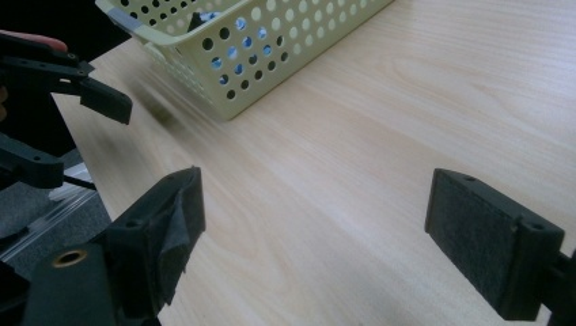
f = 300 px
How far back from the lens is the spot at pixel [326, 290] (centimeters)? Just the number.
16
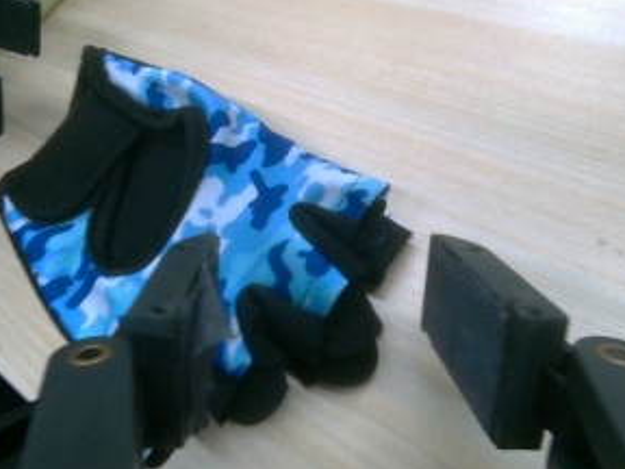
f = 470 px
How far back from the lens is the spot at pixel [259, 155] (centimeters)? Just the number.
15
